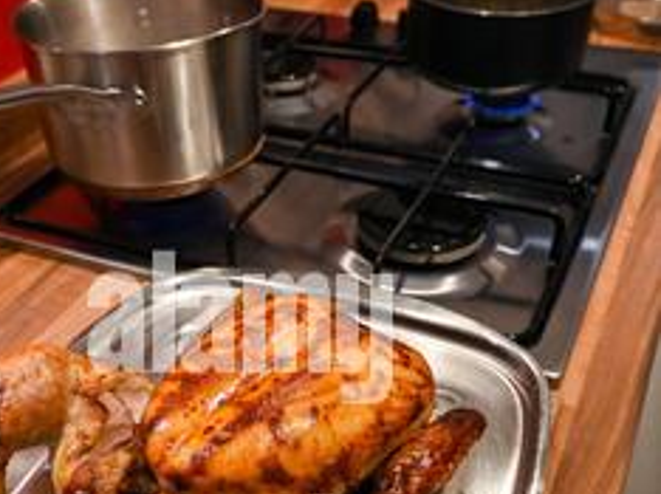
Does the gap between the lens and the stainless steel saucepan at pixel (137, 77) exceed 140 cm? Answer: no
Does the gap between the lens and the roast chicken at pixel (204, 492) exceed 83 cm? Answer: no
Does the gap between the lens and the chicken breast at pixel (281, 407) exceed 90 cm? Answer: no
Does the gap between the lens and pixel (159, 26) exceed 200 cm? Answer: no
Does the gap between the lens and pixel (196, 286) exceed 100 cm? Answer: no
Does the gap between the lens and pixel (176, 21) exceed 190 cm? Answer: no
